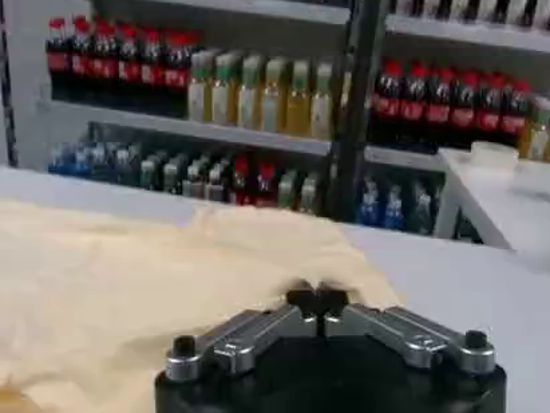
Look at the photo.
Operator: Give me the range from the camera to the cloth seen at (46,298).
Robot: Around 13.9 inches.
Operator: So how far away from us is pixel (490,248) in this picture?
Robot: Around 20.8 inches.
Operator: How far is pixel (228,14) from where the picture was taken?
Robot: Around 59.8 inches.
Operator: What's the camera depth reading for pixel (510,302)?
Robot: Around 16.4 inches.
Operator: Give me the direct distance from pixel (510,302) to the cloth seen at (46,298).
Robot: Around 16.2 inches.
